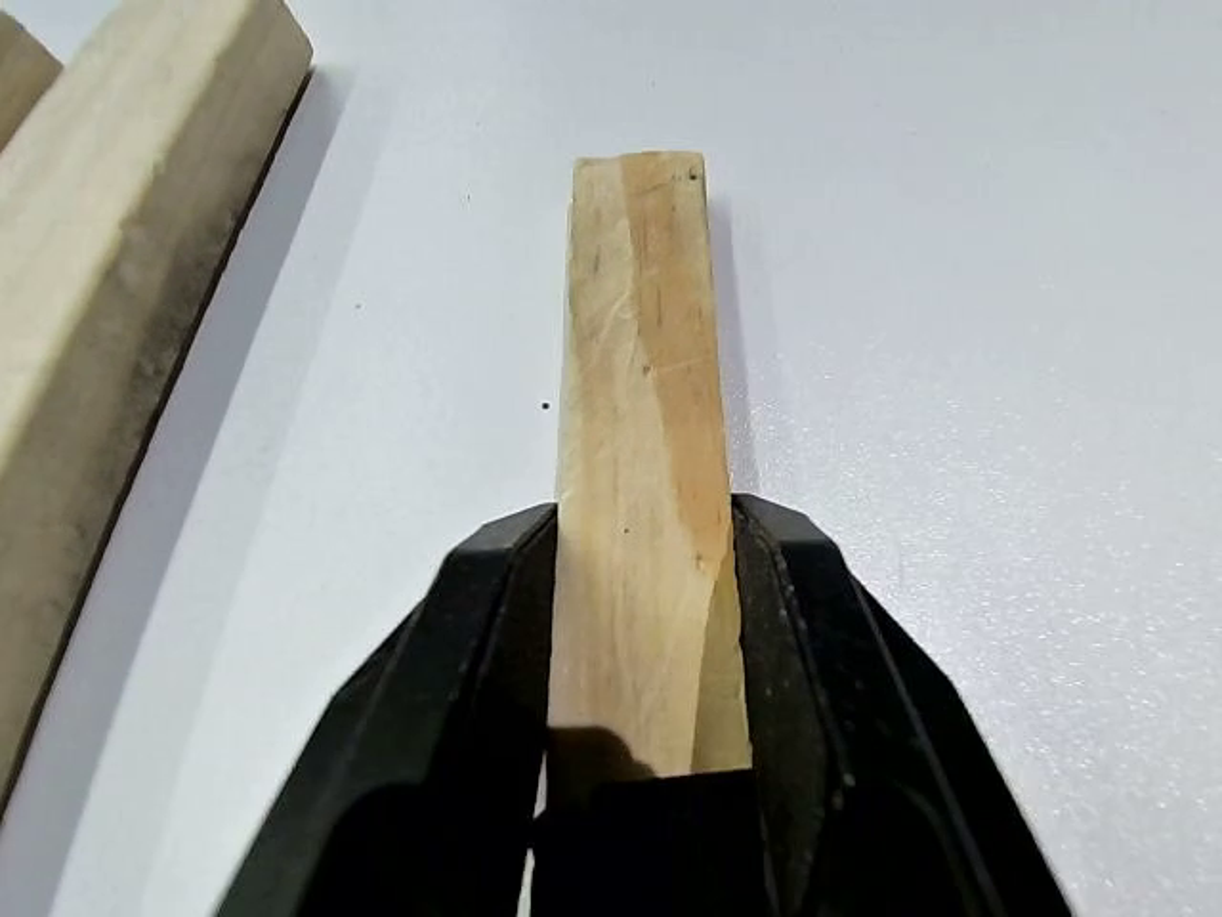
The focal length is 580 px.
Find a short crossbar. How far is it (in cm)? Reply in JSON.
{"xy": [640, 383], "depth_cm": 11.1}
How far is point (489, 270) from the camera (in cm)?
14.7
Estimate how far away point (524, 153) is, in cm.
16.3
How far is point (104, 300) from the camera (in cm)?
12.3
